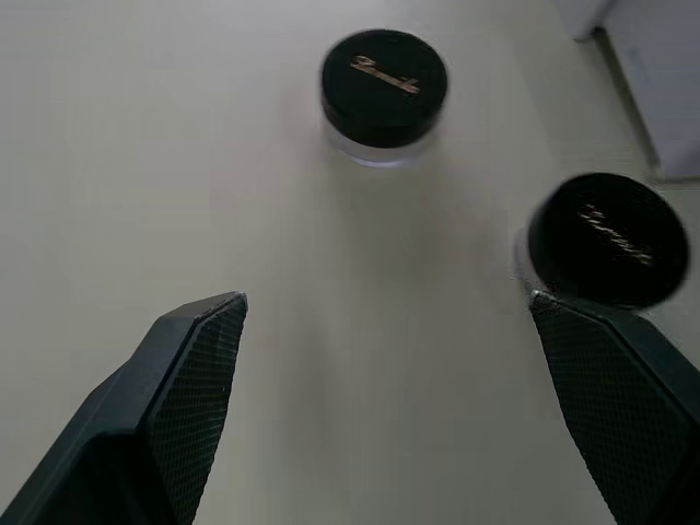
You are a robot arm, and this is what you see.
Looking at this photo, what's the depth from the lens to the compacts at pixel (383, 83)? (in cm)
16.7 cm
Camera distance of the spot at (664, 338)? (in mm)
70 mm
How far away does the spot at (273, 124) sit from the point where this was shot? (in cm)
18.9 cm
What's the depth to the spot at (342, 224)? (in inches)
6.9 in
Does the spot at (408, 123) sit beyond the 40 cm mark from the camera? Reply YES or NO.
NO
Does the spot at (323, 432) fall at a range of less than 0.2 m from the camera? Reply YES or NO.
YES
